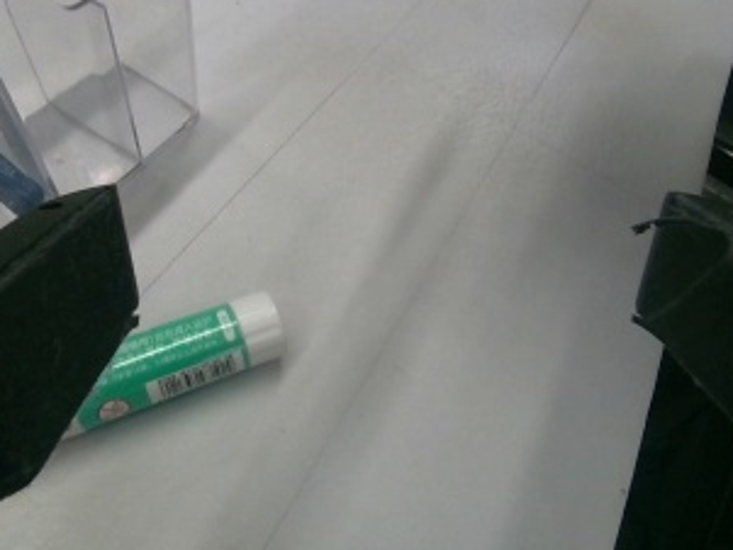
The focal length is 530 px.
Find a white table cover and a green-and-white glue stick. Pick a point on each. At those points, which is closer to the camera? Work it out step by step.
White table cover: pixel (466, 210), depth ≈ 25.7 cm
Green-and-white glue stick: pixel (186, 361), depth ≈ 17.5 cm
Comparison: 17.5 < 25.7
Closer: green-and-white glue stick
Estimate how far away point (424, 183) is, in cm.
26.1
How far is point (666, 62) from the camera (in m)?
0.346
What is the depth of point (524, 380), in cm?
21.8
